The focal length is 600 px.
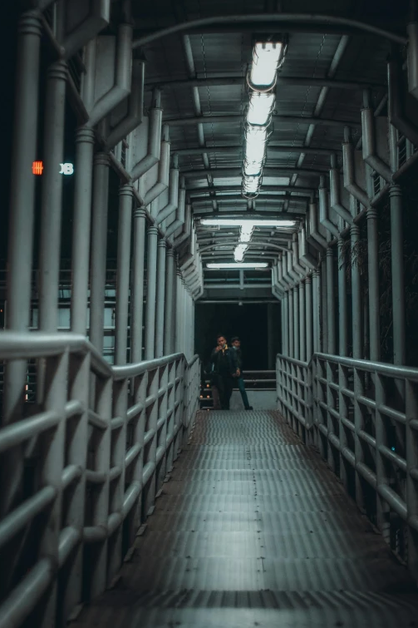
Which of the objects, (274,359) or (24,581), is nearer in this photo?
(24,581)

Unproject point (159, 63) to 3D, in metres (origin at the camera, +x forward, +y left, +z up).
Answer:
(6.32, 0.53, 2.64)

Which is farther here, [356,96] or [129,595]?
[356,96]

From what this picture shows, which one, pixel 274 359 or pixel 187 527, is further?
pixel 274 359

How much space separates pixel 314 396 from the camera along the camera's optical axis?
8.08 meters

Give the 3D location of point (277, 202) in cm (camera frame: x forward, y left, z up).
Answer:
(1180, -134, 219)

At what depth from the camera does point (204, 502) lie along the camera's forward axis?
520cm

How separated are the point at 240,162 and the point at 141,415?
6031mm

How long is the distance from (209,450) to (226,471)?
5.85 feet

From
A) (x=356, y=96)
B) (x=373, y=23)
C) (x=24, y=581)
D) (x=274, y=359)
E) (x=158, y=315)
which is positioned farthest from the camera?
(x=274, y=359)

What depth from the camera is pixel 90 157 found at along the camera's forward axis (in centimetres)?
460

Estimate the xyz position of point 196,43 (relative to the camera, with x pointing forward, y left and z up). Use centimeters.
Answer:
(595, 12, 268)

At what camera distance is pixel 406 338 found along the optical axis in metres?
6.40

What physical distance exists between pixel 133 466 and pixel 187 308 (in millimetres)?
10503

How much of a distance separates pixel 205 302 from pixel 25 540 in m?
17.9

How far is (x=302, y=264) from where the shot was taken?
13434mm

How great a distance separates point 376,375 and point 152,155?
3.39 meters

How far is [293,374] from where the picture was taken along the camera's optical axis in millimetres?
10726

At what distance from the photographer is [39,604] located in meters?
2.31

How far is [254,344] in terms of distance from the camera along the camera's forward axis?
73.5 ft

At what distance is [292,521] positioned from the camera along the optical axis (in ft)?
15.2

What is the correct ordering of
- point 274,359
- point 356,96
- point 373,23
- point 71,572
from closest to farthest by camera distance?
point 71,572 → point 373,23 → point 356,96 → point 274,359

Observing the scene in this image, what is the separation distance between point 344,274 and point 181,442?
3.35m
